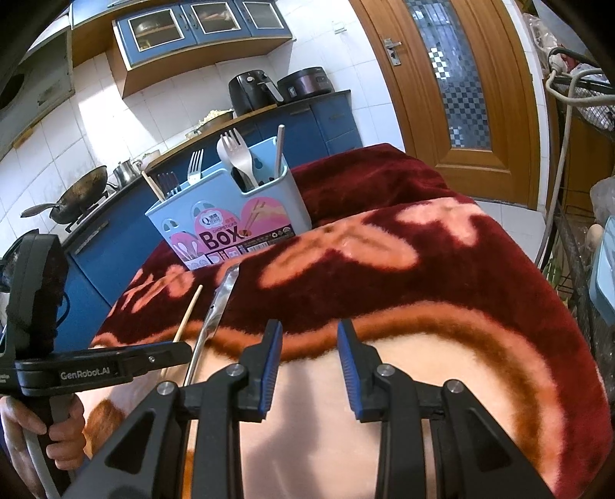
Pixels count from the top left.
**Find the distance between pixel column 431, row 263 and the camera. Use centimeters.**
Estimated at 15 cm.

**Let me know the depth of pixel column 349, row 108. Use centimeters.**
It's about 125 cm away.

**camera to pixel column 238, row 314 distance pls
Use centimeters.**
It's roughly 19 cm from the lens.

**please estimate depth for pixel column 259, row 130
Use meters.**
Estimated at 0.85 m.

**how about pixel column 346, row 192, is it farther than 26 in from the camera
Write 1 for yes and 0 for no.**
0

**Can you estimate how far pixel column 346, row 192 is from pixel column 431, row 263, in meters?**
0.18 m

